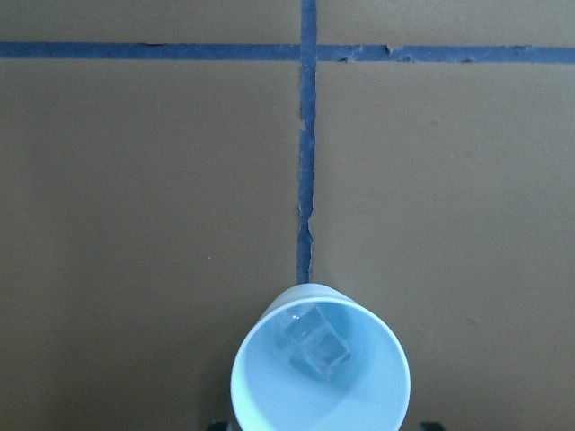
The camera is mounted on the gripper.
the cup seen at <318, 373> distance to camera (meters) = 0.25
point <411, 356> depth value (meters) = 0.26
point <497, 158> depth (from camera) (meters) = 0.26
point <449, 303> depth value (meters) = 0.26
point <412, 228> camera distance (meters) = 0.26
